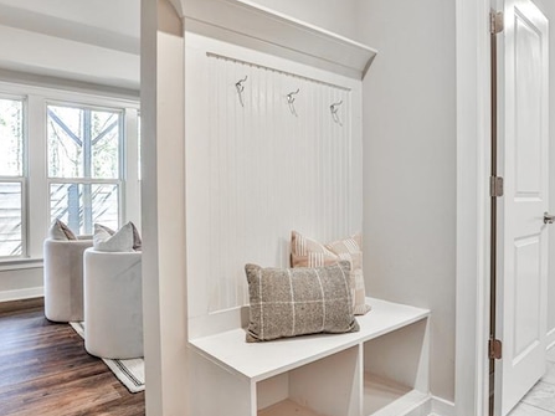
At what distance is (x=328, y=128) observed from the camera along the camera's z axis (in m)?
2.09

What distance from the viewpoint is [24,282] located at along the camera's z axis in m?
4.44

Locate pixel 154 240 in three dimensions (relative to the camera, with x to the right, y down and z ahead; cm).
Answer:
(-45, 12, 153)

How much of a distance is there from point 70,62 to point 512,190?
4.33 m

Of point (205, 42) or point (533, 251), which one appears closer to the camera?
point (205, 42)

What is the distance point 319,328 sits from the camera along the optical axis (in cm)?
158

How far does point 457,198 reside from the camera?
1.78m

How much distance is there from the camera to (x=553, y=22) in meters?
2.77

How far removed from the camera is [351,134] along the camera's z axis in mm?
2195

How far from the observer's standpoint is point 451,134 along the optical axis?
5.96ft

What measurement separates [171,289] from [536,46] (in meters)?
2.19

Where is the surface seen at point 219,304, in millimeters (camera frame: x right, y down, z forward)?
(-234, 393, 1653)

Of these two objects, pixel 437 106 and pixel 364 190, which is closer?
pixel 437 106

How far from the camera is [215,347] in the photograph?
151 cm

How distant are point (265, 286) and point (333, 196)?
730mm

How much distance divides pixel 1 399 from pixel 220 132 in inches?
73.1

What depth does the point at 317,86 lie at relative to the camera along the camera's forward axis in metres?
2.03

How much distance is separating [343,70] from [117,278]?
1.94 meters

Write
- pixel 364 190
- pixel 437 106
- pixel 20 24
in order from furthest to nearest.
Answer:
pixel 20 24, pixel 364 190, pixel 437 106

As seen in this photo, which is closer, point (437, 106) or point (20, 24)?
point (437, 106)

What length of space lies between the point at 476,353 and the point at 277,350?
3.00 feet

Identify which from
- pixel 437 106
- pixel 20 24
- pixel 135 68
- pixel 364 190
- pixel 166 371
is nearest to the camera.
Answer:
pixel 166 371

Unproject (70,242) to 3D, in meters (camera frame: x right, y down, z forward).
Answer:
(-1.78, 0.30, 3.58)
